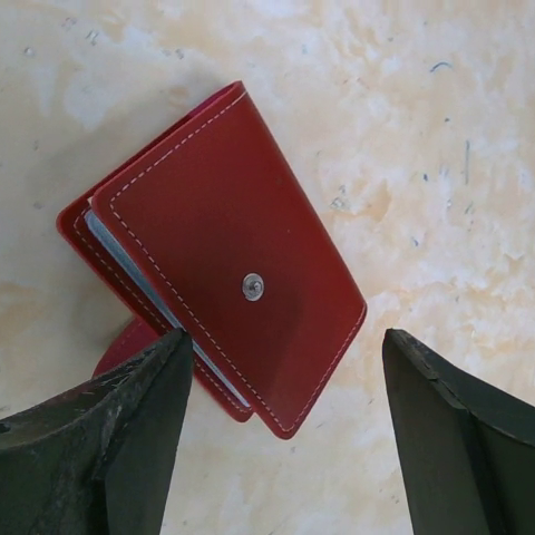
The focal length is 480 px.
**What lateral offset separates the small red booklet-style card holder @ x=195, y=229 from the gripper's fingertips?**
Approximately 3 cm to the left.

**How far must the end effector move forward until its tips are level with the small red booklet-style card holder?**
About 2 cm.

